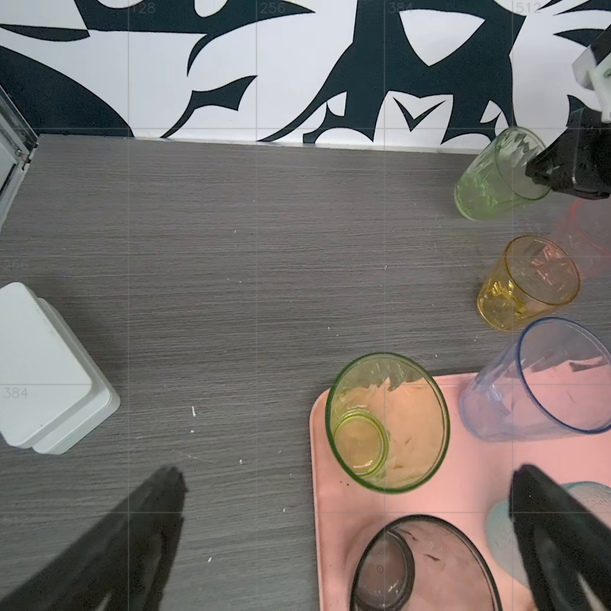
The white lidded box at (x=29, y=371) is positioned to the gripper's left.
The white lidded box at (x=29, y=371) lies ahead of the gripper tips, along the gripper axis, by 17 centimeters.
